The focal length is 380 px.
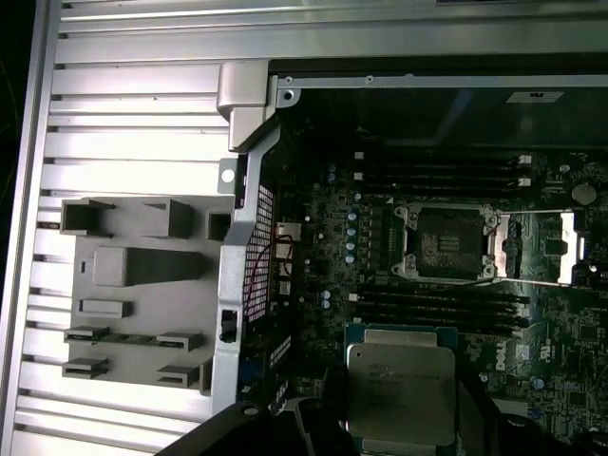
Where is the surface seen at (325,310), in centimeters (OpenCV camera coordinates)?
(2.2, 7.2, 36.1)

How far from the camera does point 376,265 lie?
0.354 m

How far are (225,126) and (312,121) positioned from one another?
0.462 ft

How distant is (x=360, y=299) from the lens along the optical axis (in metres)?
0.350

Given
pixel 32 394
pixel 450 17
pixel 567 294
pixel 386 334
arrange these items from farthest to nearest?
pixel 32 394
pixel 450 17
pixel 567 294
pixel 386 334

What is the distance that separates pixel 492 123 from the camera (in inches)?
11.37

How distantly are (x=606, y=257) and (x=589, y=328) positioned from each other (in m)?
0.063

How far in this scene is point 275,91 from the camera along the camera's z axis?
23.3 centimetres

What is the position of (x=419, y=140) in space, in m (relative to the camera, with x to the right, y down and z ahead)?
(0.107, -0.087, 0.343)

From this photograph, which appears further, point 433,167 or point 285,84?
point 433,167

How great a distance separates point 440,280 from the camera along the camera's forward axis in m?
0.344

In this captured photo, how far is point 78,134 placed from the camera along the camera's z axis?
1.452 ft

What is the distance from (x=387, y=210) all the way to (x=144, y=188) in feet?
0.871

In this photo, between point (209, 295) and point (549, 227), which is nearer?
point (549, 227)

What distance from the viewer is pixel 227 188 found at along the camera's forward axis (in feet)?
0.814

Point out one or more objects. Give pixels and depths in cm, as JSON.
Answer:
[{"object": "cpu", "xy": [399, 388], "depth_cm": 13.5}]

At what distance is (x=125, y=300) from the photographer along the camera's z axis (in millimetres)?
408

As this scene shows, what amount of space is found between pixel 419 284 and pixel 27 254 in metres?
0.443
